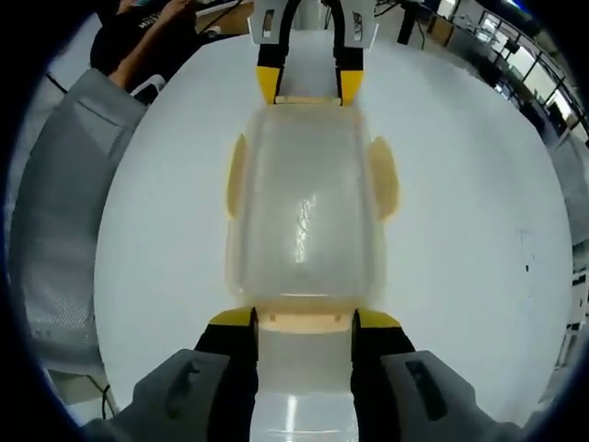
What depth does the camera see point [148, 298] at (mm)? 128 mm
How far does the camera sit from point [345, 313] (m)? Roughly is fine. 0.11 m
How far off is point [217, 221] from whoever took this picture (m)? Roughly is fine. 0.15 m
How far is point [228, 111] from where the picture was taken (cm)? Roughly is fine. 18 cm
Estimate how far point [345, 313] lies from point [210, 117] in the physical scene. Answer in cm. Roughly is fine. 23 cm
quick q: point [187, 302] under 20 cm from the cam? Yes
